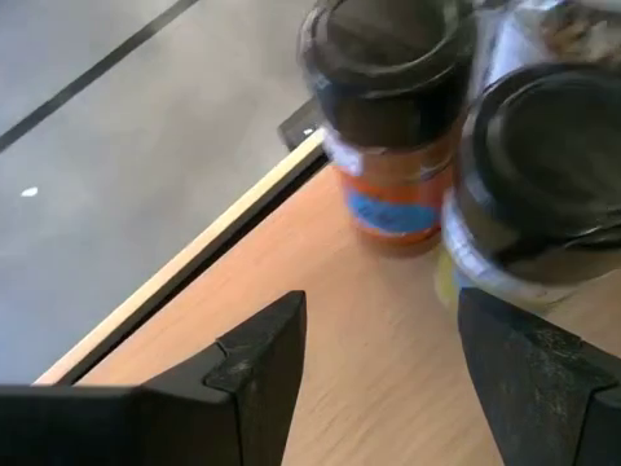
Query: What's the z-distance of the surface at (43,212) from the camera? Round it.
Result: 1.4 meters.
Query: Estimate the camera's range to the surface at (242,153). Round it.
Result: 1.3 meters.
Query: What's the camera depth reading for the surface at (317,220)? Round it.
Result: 0.2 meters.
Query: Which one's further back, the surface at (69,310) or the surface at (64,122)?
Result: The surface at (64,122).
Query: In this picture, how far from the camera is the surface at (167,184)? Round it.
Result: 1.3 meters.
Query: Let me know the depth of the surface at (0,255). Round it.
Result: 1.4 meters.
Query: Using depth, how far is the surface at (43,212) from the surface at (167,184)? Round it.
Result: 0.4 meters.
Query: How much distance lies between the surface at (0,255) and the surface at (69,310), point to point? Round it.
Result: 0.3 meters.
